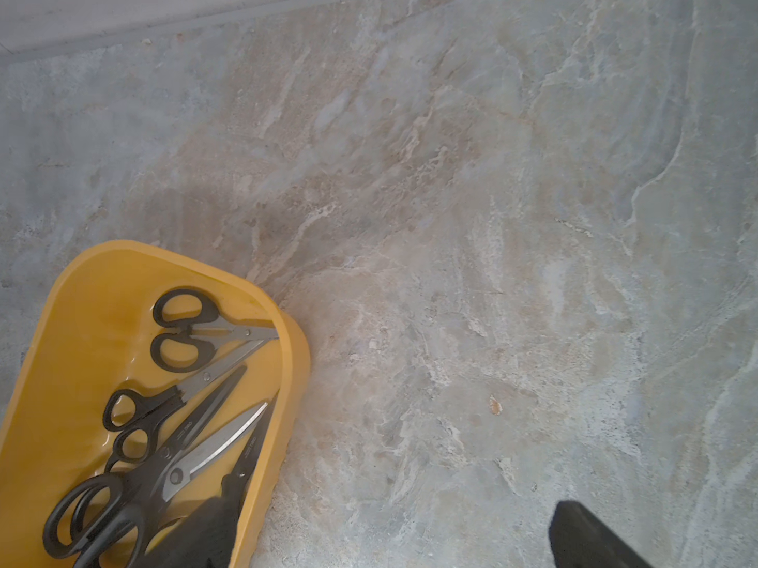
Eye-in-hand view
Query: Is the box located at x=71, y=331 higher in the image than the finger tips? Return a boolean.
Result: True.
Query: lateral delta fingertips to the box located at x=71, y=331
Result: About 21 cm to the left, I think.
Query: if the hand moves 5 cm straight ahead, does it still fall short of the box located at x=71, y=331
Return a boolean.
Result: true
